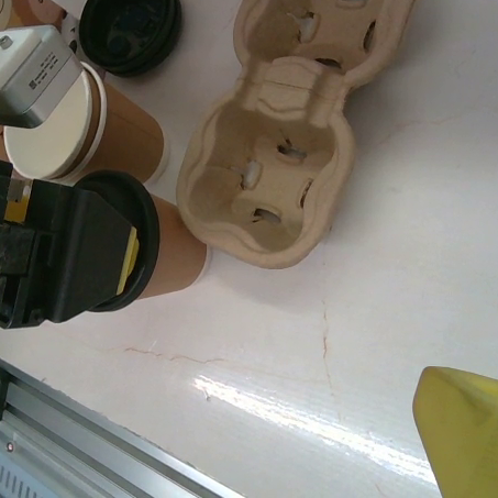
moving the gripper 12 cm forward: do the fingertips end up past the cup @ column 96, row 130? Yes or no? no
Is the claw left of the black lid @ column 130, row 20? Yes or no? no
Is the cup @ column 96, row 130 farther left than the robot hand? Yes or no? yes
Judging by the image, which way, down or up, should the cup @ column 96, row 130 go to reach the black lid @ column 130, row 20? up
